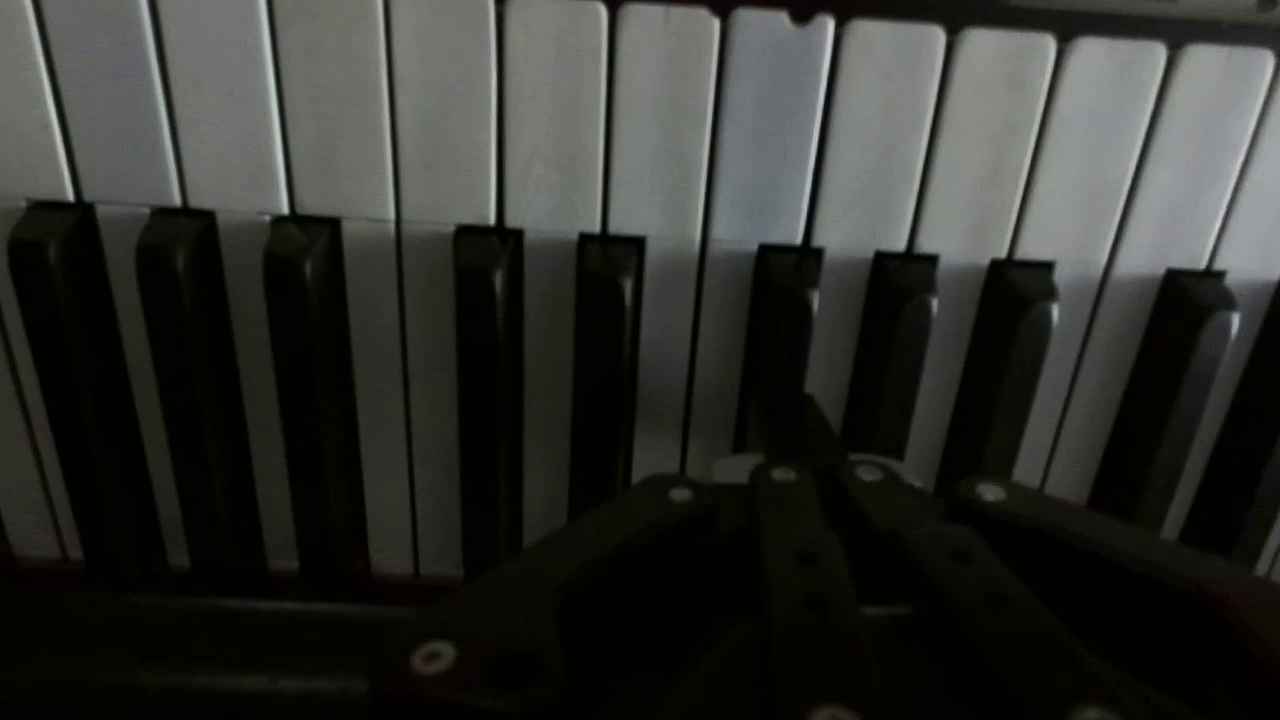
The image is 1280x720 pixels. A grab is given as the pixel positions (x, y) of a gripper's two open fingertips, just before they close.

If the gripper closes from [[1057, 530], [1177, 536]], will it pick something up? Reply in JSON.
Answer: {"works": false, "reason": "slips"}

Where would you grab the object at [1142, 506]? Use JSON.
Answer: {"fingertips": [[1096, 400], [1225, 406]]}

